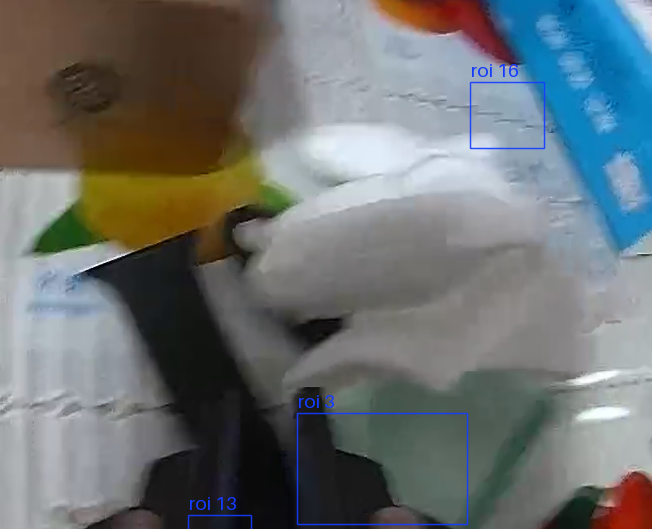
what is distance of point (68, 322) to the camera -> The image puts point (68, 322) at a depth of 13.6 centimetres.
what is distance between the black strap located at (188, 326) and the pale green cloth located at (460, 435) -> From the black strap located at (188, 326) to the pale green cloth located at (460, 435) it is 8.0 centimetres.
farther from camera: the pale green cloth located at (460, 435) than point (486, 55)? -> No.
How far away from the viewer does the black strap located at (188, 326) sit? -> From where the picture was taken, the black strap located at (188, 326) is about 14.7 centimetres away.
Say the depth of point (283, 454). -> The camera is separated from point (283, 454) by 14.1 centimetres.
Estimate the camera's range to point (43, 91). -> The distance between the lens and point (43, 91) is 13.0 centimetres.
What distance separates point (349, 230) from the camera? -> In this image, the depth of point (349, 230) is roughly 13.7 centimetres.
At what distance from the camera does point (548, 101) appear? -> In camera coordinates, point (548, 101) has a depth of 25.8 centimetres.
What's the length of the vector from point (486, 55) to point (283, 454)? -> From point (486, 55) to point (283, 454) it is 20.7 centimetres.
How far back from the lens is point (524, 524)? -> Seen from the camera, point (524, 524) lies at a depth of 15.7 centimetres.
